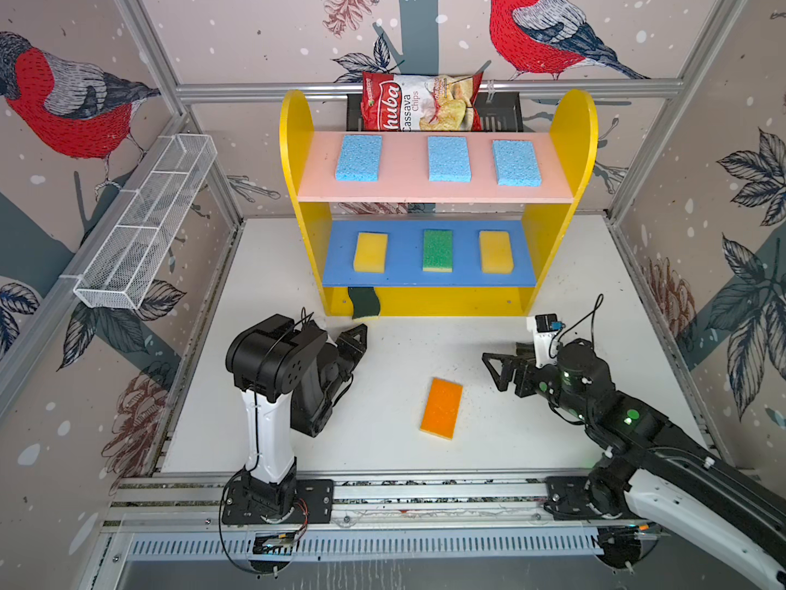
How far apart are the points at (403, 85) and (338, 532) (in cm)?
89.2
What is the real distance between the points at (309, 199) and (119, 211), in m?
0.36
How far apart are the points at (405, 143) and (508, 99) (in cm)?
32.5
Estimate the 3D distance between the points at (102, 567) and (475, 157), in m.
0.99
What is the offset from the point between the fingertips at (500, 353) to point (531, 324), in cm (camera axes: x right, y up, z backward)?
3.6, 7.2, 8.0
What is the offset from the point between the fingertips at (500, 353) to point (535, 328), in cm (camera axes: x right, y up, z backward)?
4.1, 6.7, 8.4
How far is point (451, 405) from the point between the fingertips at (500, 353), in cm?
16.5
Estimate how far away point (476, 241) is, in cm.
97.0
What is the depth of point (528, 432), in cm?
83.3
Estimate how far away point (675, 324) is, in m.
1.00
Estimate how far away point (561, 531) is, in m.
0.72
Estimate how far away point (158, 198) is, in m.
0.84
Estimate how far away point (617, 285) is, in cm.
107.1
